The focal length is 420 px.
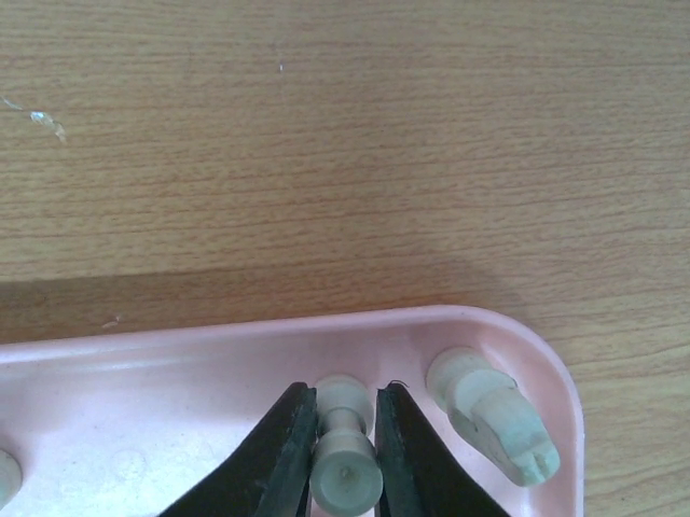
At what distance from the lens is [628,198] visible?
0.11 metres

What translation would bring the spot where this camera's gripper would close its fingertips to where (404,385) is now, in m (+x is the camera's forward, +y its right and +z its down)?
(0.011, 0.014, -0.002)

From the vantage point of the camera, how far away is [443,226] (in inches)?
4.19

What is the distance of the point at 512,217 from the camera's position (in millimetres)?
108

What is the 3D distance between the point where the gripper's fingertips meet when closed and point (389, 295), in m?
0.03

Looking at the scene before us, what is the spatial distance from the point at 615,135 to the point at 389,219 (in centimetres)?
6.4

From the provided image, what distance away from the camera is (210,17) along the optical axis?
0.09m

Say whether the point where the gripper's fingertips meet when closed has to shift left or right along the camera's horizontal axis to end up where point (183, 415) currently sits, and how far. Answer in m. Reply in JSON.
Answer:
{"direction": "left", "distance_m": 0.040}

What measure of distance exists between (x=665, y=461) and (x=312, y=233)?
0.12m

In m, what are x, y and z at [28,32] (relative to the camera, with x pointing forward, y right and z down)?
(0.091, -0.069, -0.049)

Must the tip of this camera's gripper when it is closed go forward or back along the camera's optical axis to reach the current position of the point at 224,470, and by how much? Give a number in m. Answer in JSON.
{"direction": "back", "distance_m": 0.037}

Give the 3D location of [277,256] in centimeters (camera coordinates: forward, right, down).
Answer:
(10.3, -1.6, 0.0)

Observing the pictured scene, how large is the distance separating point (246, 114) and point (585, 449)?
129 millimetres

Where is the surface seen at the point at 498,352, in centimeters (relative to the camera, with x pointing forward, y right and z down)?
(10.6, 3.9, 2.4)

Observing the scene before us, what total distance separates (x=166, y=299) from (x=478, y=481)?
0.309 ft

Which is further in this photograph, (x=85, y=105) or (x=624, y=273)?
(x=624, y=273)

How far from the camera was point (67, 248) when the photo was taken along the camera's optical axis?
9.7cm

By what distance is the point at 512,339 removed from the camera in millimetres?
100

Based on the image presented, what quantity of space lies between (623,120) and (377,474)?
0.11m

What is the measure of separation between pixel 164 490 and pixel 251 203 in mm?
74

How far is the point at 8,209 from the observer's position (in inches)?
3.71

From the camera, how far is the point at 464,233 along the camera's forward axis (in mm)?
107

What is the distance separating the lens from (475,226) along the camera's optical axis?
0.353 ft
